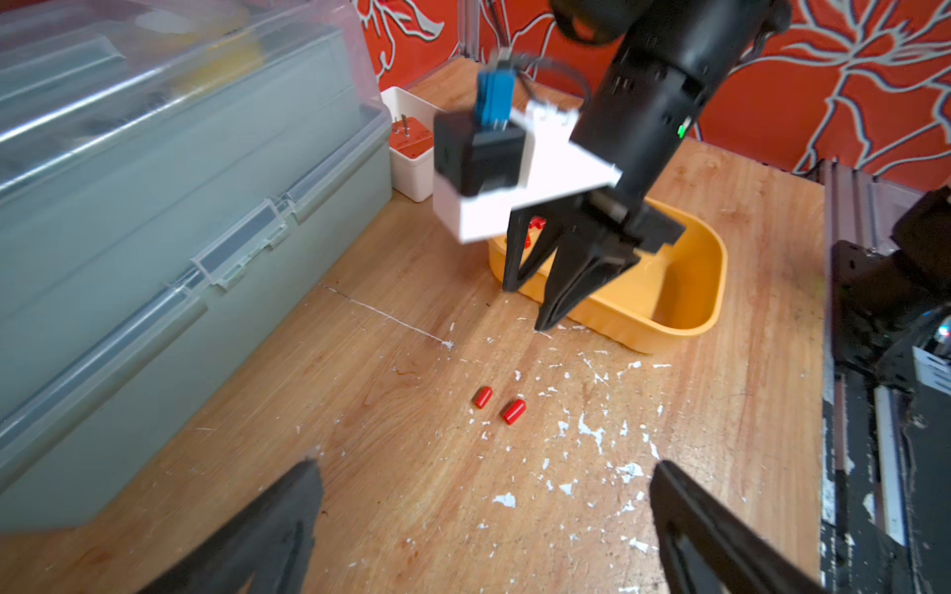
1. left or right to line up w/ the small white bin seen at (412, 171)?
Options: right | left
left
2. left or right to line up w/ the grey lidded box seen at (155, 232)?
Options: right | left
left
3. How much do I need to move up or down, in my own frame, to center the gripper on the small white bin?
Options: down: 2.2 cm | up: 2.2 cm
up: 2.2 cm
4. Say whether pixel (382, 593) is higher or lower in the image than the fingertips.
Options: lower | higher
lower
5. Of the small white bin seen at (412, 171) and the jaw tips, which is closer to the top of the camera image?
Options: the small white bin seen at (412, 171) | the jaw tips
the small white bin seen at (412, 171)
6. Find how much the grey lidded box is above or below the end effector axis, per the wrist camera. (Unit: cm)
up: 1.8 cm
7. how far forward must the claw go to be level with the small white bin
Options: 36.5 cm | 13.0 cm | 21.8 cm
36.5 cm
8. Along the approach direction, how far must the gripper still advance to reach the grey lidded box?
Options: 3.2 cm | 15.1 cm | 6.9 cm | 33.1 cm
15.1 cm
